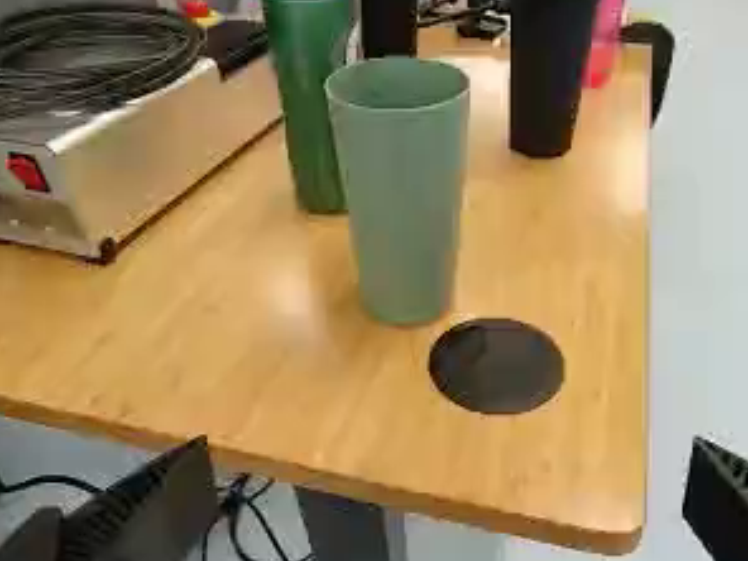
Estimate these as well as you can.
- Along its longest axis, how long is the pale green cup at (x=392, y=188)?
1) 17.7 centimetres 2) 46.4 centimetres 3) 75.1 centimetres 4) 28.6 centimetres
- 1)
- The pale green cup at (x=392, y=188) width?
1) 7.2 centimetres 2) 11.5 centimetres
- 1)
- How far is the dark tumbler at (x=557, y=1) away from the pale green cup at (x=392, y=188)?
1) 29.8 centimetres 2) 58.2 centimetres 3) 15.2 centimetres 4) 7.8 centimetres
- 1)
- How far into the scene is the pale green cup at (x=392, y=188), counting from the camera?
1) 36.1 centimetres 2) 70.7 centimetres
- 1)
